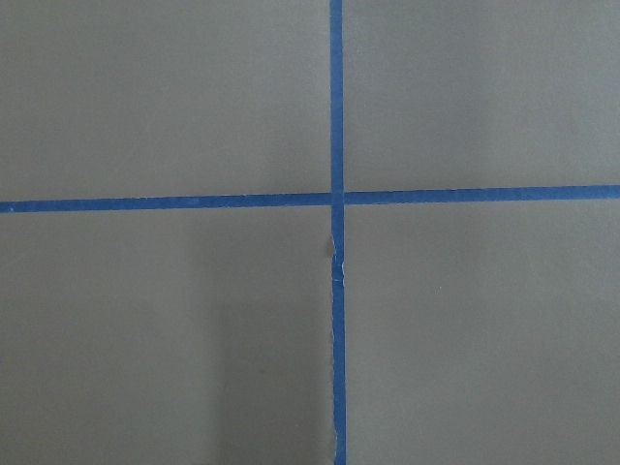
* **the surface at x=157, y=114 / the surface at x=321, y=386 distance:** 265 mm.
* **the surface at x=375, y=159 camera distance:** 360 mm.
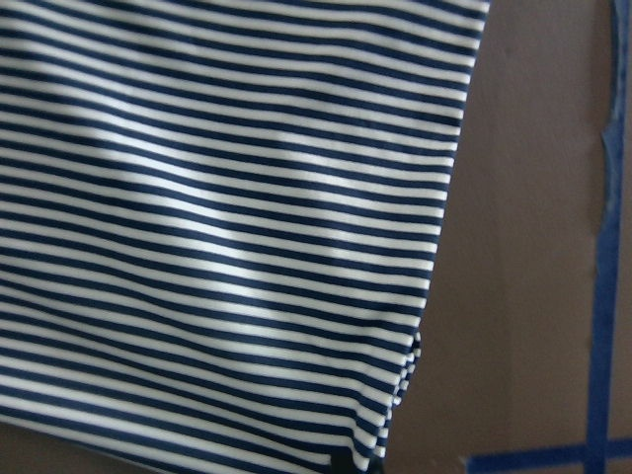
* **the surface at x=431, y=86 / the surface at x=617, y=440 distance:** 188 mm.
* **the surface at x=519, y=452 camera distance:** 212 mm.
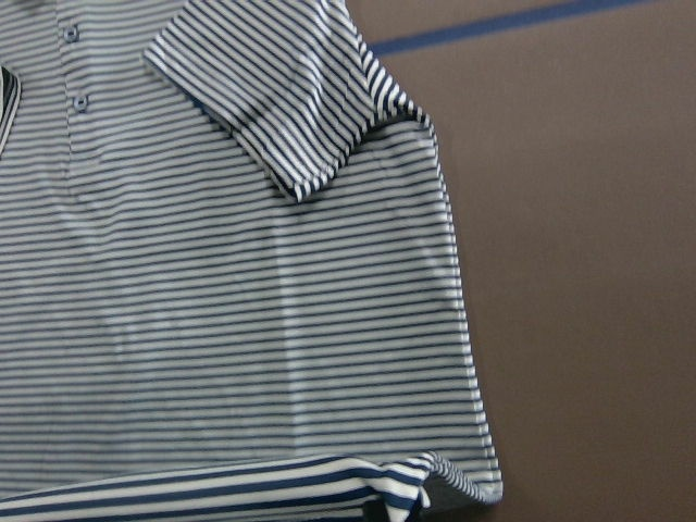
* **the surface at x=417, y=397 / the surface at x=545, y=326 distance:** 83 mm.
* **the surface at x=545, y=326 camera distance:** 283 mm.
